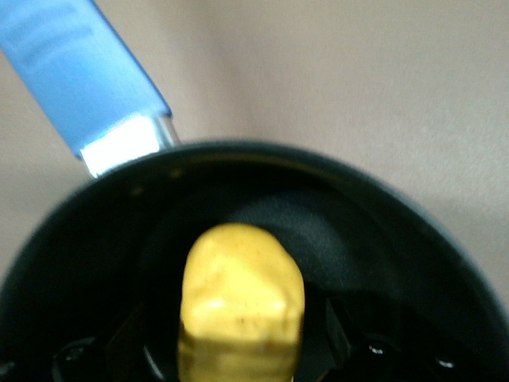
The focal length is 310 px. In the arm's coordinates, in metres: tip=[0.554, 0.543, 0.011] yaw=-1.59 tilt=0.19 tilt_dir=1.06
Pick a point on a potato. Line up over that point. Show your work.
Potato: pixel (240, 295)
Going straight down, the gripper lands at: (236, 304)
Error right in the picture ~ 0.011 m
Error up in the picture ~ 0.019 m
Picture right, in the arm's axes = (cos(yaw), sin(yaw)) = (cos(-1.59), sin(-1.59)) = (-0.019, -1.000)
Picture up, in the arm's axes = (-sin(yaw), cos(yaw)) = (1.000, -0.019)
Move = error right * picture right + error up * picture up = 0.011 * (-0.019, -1.000) + 0.019 * (1.000, -0.019) = (0.019, -0.011) m
Target = tip + move = (0.554, 0.543) + (0.019, -0.011) = (0.573, 0.532) m
Length of the move = sqrt(0.019**2 + (-0.011)**2) = 0.022 m
Lined up before the move (within 0.02 m)? 0.022 >= 0.02, so no
